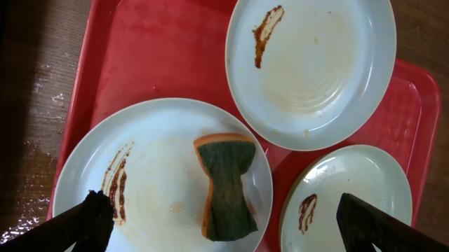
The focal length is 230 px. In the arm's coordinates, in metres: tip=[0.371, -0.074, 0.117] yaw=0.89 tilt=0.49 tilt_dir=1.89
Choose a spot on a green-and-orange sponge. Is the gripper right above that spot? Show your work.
Green-and-orange sponge: at (226, 185)
Spot straight below the gripper: (187, 155)
Error right in the image ≈ 0.031 m
Error up in the image ≈ -0.024 m
Image right, in the arm's axes = (cos(yaw), sin(yaw)) = (cos(0.89), sin(0.89)) = (0.629, 0.777)
Image up, in the arm's axes = (-sin(yaw), cos(yaw)) = (-0.777, 0.629)
Move = error right × image right + error up × image up = 0.031 × (0.629, 0.777) + (-0.024) × (-0.777, 0.629) = (0.038, 0.009) m
New position = tip + move = (0.371, -0.074) + (0.038, 0.009) = (0.409, -0.065) m
Length of the move = √(0.038² + 0.009²) = 0.039 m
Lined up (within 0.02 m)? 0.039 ≥ 0.02, so no
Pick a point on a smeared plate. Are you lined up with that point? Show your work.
Smeared plate: at (155, 161)
Spot straight below the gripper: (187, 155)
Error right in the image ≈ -0.028 m
Error up in the image ≈ -0.005 m
Image right, in the arm's axes = (cos(yaw), sin(yaw)) = (cos(0.89), sin(0.89)) = (0.629, 0.777)
Image up, in the arm's axes = (-sin(yaw), cos(yaw)) = (-0.777, 0.629)
Move = error right × image right + error up × image up = -0.028 × (0.629, 0.777) + (-0.005) × (-0.777, 0.629) = (-0.014, -0.025) m
New position = tip + move = (0.371, -0.074) + (-0.014, -0.025) = (0.357, -0.099) m
Length of the move = √((-0.014)² + (-0.025)²) = 0.029 m
Lined up (within 0.02 m)? 0.029 ≥ 0.02, so no
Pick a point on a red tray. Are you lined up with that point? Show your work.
Red tray: at (168, 57)
Spot straight below the gripper: (187, 155)
Error right in the image ≈ -0.016 m
Error up in the image ≈ 0.090 m
Image right, in the arm's axes = (cos(yaw), sin(yaw)) = (cos(0.89), sin(0.89)) = (0.629, 0.777)
Image up, in the arm's axes = (-sin(yaw), cos(yaw)) = (-0.777, 0.629)
Move = error right × image right + error up × image up = -0.016 × (0.629, 0.777) + 0.090 × (-0.777, 0.629) = (-0.080, 0.044) m
New position = tip + move = (0.371, -0.074) + (-0.080, 0.044) = (0.291, -0.030) m
Length of the move = √((-0.080)² + 0.044²) = 0.091 m
Lined up (within 0.02 m)? 0.091 ≥ 0.02, so no
